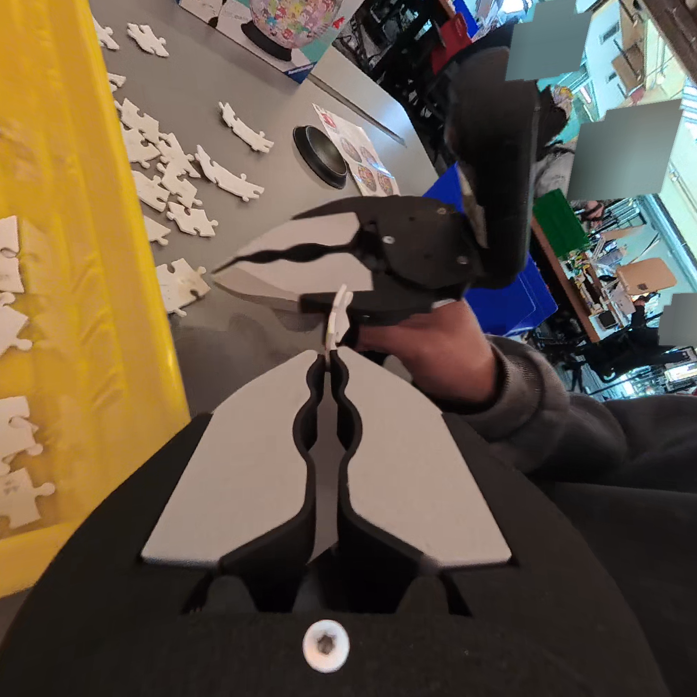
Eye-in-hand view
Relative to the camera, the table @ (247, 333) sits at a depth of 285mm.
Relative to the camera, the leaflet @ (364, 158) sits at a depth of 645mm.
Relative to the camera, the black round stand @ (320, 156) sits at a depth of 491mm.
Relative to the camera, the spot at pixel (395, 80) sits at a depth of 3372mm.
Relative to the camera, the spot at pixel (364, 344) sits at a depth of 254mm.
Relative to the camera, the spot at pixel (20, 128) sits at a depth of 193mm.
